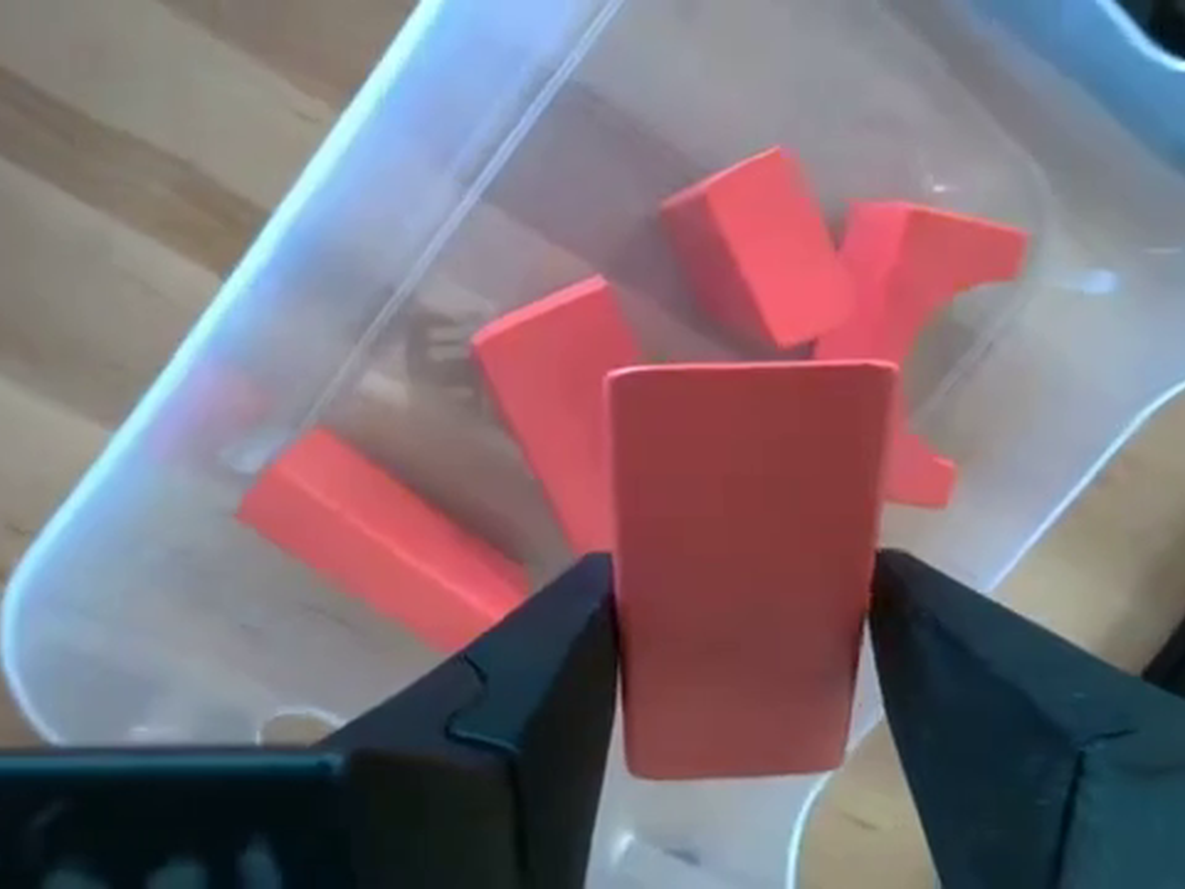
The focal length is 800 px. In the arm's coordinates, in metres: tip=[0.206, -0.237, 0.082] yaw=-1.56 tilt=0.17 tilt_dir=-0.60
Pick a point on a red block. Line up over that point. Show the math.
Red block: at (751, 556)
Going straight down, the gripper lands at: (754, 583)
Gap right in the image ≈ -0.004 m
Gap up in the image ≈ 0.010 m
Image right, in the arm's axes = (cos(yaw), sin(yaw)) = (cos(-1.56), sin(-1.56)) = (0.011, -1.000)
Image up, in the arm's axes = (-sin(yaw), cos(yaw)) = (1.000, 0.011)
Move = gap right · image right + gap up · image up = -0.004 · (0.011, -1.000) + 0.010 · (1.000, 0.011) = (0.010, 0.004) m
Goal = tip + move = (0.206, -0.237) + (0.010, 0.004) = (0.216, -0.233) m
Length of the move = √(0.010² + 0.004²) = 0.011 m
Lined up to begin with (within 0.02 m)? 0.011 < 0.02, so yes
